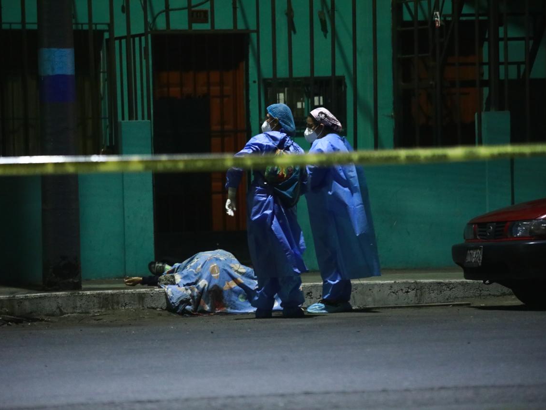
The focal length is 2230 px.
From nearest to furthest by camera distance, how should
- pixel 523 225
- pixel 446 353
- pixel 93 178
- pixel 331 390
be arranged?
pixel 331 390 < pixel 446 353 < pixel 523 225 < pixel 93 178

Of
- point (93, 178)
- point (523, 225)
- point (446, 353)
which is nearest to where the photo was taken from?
point (446, 353)

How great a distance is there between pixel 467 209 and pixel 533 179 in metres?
0.74

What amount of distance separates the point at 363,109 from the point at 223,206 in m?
1.86

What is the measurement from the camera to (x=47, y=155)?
1900 cm

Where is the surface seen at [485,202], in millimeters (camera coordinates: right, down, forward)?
(2143, -29, 22530)

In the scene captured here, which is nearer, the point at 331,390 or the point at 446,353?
the point at 331,390

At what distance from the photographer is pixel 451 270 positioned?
2184 centimetres

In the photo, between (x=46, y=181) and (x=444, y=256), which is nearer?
(x=46, y=181)

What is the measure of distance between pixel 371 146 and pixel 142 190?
3351 mm

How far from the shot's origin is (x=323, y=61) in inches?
949

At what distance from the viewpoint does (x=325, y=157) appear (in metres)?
11.7

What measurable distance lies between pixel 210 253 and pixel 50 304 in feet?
4.68

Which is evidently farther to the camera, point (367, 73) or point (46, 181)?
point (367, 73)

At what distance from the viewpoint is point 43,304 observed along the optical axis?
1817 centimetres

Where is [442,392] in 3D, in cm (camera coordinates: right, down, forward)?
(75, 83, 992)

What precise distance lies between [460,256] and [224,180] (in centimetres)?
690

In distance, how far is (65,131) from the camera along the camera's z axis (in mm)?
18954

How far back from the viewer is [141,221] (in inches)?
849

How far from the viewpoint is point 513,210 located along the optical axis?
16983 millimetres

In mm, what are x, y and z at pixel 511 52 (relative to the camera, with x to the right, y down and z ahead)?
(2695, -1722, 25249)

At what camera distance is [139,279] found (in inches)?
772

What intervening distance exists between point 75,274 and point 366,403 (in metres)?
9.68
